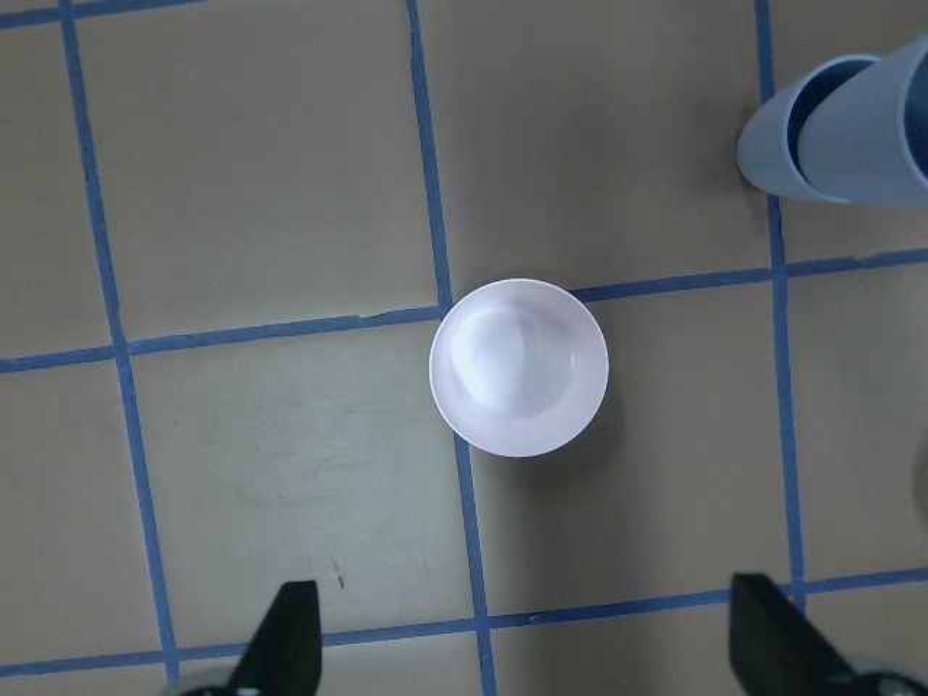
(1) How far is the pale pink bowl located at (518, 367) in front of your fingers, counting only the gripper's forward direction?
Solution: around 33.2 centimetres
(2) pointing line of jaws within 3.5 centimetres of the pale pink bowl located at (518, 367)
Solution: yes
